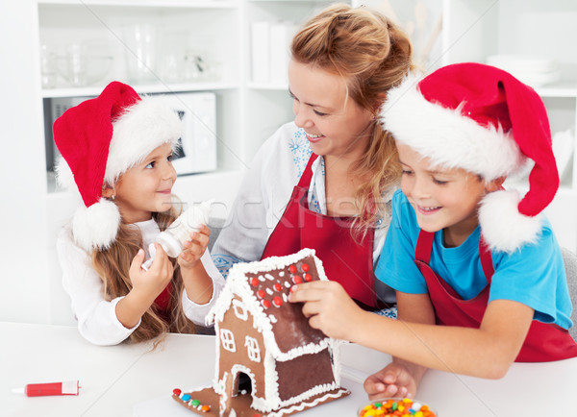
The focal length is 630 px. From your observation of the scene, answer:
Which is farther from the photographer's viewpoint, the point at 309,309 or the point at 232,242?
the point at 232,242

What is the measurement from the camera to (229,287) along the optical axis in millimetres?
814

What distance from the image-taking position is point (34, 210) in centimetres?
204

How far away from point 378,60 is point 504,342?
2.10 ft

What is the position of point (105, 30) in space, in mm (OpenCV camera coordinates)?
(-727, -708, 2488)

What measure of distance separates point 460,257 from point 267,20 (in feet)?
6.33

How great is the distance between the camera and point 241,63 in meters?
2.66

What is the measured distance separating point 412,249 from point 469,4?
146cm

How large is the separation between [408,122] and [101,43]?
190 centimetres

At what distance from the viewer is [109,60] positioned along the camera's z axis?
7.68ft

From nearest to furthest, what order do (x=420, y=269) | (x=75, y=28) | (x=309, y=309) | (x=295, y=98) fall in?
(x=309, y=309) < (x=420, y=269) < (x=295, y=98) < (x=75, y=28)

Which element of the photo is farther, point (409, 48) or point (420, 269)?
point (409, 48)

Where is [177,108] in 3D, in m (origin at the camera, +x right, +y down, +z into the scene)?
(-0.44, -0.40, 2.50)

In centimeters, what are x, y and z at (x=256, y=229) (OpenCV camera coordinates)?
(-8, 5, 155)

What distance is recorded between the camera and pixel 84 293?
1135mm

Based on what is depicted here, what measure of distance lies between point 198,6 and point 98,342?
6.07 ft

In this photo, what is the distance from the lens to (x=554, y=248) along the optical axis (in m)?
0.98

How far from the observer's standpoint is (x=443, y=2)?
2.16 meters

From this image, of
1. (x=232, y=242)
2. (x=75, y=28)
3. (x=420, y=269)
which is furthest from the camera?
(x=75, y=28)

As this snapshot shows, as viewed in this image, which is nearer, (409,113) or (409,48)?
(409,113)

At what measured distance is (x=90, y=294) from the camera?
44.9 inches

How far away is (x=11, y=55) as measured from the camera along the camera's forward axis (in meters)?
1.96

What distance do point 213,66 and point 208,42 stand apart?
5.7 inches
